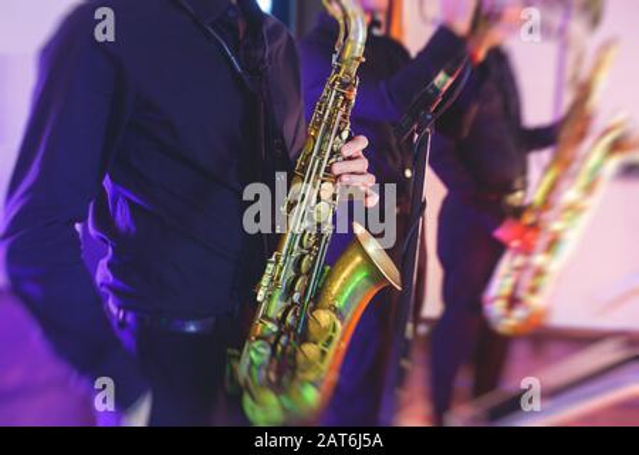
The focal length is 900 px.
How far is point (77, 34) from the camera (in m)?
1.621
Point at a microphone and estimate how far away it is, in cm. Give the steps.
Location: (430, 97)
Endpoints: (398, 137), (466, 56)
Apparent size = √((466 - 398)² + (137 - 56)²) = 106 px
Real size ≈ 24.4 cm
Distance from the camera = focal length · real size / apparent size = 900 · 24.4 / 106 = 207.2 cm
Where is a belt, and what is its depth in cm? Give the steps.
Location: (162, 322)
Endpoints: (108, 313), (216, 327)
Apparent size = √((216 - 108)² + (327 - 313)²) = 109 px
Real size ≈ 21.7 cm
Distance from the camera = focal length · real size / apparent size = 900 · 21.7 / 109 = 179.2 cm
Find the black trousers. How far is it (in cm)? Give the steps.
Location: (465, 304)
Endpoints: (442, 421), (467, 205)
Apparent size = √((467 - 442)² + (421 - 205)²) = 217 px
Real size ≈ 58.7 cm
Distance from the camera = focal length · real size / apparent size = 900 · 58.7 / 217 = 243.5 cm
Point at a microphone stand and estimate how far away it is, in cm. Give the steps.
Location: (408, 270)
Endpoints: (388, 424), (428, 114)
Apparent size = √((428 - 388)² + (424 - 114)²) = 313 px
Real size ≈ 73.7 cm
Distance from the camera = focal length · real size / apparent size = 900 · 73.7 / 313 = 211.9 cm
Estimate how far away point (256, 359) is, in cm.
189.2
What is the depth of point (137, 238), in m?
1.751
